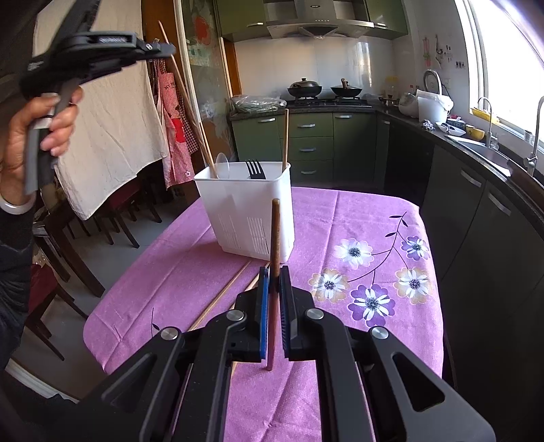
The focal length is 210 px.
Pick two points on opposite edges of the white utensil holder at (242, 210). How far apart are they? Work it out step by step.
True span ≈ 16.5 cm
Opposite edges: (239, 255), (250, 161)
Span in pixels = √((250 − 239)² + (255 − 161)²) = 95 px
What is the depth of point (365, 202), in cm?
46.2
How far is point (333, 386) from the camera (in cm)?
4.5
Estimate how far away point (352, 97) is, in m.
1.600
